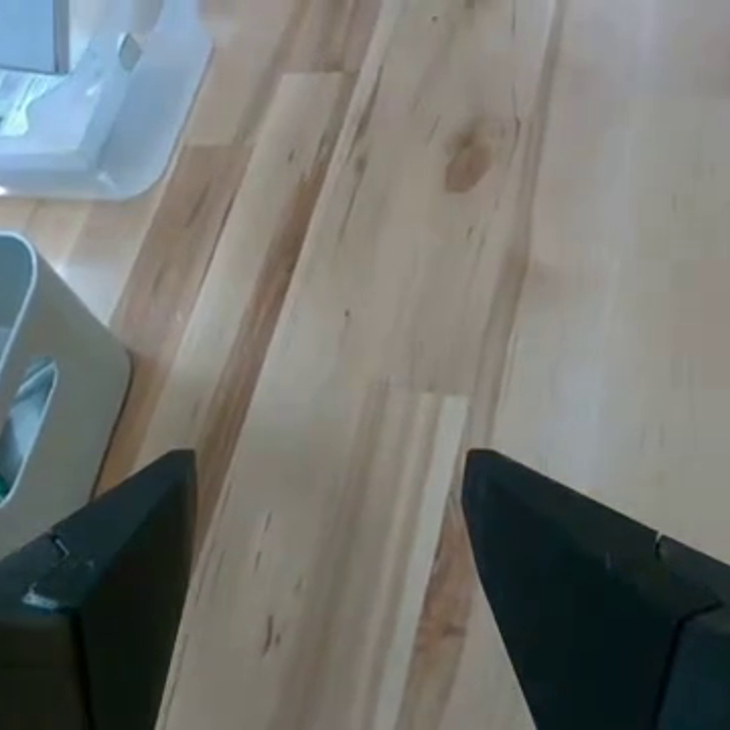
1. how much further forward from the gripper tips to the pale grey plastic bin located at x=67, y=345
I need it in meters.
About 0.149 m along the axis.
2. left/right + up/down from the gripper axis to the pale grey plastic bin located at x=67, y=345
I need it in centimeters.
It's 9.6 cm left and 2.3 cm down.
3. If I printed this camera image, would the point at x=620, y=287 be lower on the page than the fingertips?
No.
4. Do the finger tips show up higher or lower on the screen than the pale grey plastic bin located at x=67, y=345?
In the image, the finger tips appear lower than the pale grey plastic bin located at x=67, y=345.
